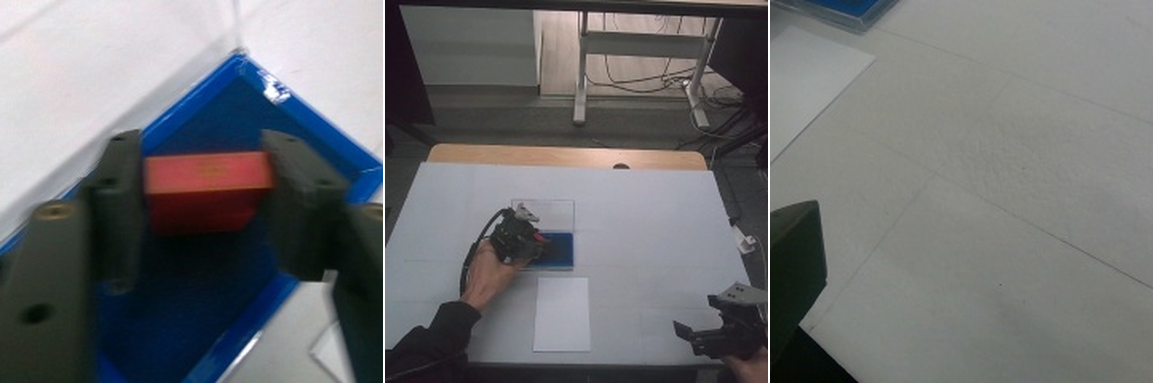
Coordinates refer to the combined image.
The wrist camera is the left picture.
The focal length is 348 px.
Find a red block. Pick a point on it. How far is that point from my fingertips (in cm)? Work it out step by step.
Where the fingertips would meet: pixel (192, 176), depth ≈ 10.8 cm
Red block: pixel (206, 192), depth ≈ 9.5 cm
Forward = object depth − fingertip depth = 9.5 − 10.8 = -1.3 cm
Right of the fingertips ≈ 0.3 cm
Down from the fingertips ≈ 0.5 cm
Straight-line distance = √(forward² + right² + down²) = √((-1.3)² + 0.3² + 0.5²) = 1.4 cm
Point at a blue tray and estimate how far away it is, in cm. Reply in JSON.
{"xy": [350, 163], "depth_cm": 13.9}
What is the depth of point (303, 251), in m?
0.082
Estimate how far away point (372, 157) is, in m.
0.139
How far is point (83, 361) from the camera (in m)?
0.046
